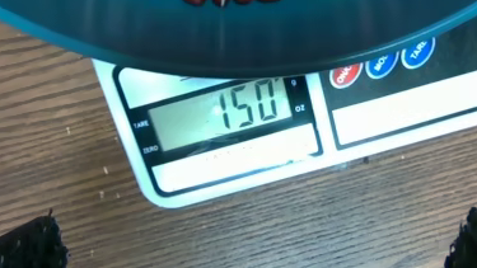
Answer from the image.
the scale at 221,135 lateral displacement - 0.017 m left
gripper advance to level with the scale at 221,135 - 0.067 m
